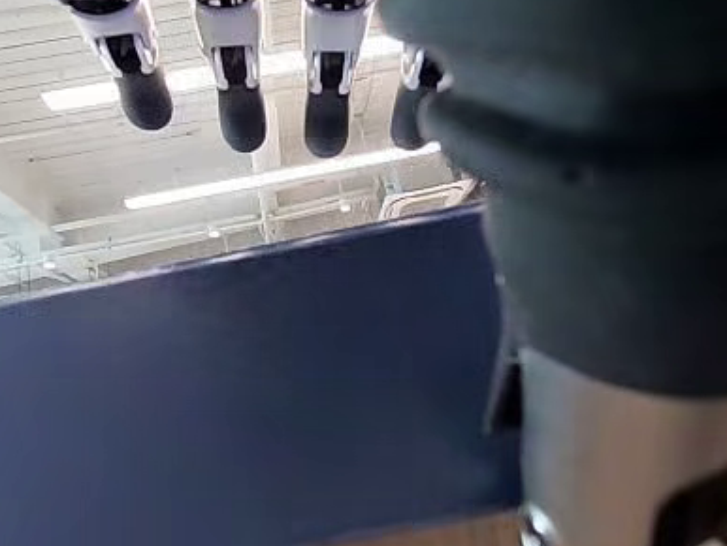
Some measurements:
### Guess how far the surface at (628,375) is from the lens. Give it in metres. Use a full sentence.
Measured from the camera, the surface at (628,375) is 0.060 metres away.

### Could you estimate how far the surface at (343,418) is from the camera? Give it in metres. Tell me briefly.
The depth at the surface at (343,418) is 0.078 metres.

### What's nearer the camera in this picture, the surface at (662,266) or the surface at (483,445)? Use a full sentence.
In the comparison between the surface at (662,266) and the surface at (483,445), the closer to the camera is the surface at (662,266).

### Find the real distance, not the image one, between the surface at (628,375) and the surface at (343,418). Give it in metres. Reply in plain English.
Straight-line distance, the surface at (628,375) to the surface at (343,418): 0.035 metres.

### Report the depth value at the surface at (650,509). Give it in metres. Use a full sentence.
The picture puts the surface at (650,509) at a depth of 0.069 metres.

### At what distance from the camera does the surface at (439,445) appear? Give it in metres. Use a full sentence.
The distance between the lens and the surface at (439,445) is 0.079 metres.

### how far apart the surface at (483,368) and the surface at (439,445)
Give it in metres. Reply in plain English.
Straight-line distance, the surface at (483,368) to the surface at (439,445): 0.012 metres.

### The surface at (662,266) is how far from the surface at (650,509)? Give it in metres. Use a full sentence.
The Euclidean distance from the surface at (650,509) to the surface at (662,266) measures 0.033 metres.

